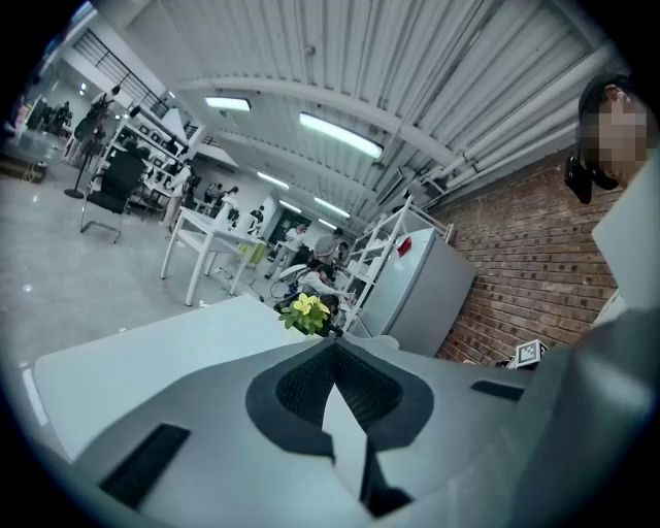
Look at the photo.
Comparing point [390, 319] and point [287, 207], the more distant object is point [287, 207].
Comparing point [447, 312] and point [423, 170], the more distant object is point [423, 170].
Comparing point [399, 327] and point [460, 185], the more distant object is point [460, 185].
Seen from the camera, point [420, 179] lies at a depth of 1.95m.
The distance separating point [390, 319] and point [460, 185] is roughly 1.76m.
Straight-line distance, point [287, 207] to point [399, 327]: 4.72m.
